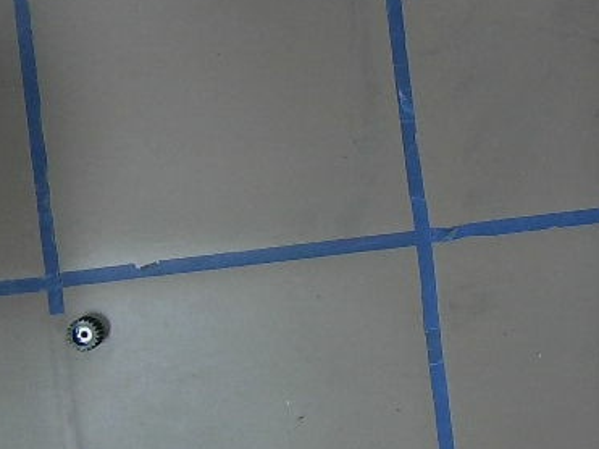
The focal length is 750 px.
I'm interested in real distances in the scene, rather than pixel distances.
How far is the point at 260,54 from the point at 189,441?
0.855 feet

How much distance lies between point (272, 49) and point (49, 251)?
198mm

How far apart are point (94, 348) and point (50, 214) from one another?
9.3 centimetres

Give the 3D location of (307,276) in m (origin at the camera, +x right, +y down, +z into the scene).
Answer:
(0.006, 0.035, 0.500)

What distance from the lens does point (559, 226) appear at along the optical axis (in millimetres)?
482

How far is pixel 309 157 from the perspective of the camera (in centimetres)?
49.6

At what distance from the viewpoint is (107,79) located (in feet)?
1.660

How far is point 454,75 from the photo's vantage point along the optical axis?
1.589ft

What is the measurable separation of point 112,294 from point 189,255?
5.7cm

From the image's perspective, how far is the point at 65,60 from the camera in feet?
1.667

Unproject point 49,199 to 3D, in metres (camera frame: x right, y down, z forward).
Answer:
(-0.164, -0.017, 0.513)

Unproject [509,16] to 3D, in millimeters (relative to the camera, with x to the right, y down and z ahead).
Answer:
(137, -136, 479)

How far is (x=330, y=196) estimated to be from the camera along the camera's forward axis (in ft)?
1.627

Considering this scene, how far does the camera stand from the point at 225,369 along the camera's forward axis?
0.508 metres

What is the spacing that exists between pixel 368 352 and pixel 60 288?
208 mm

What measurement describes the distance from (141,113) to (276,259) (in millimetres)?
130

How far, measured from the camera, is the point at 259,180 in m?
0.500

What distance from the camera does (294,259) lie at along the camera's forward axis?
1.641ft
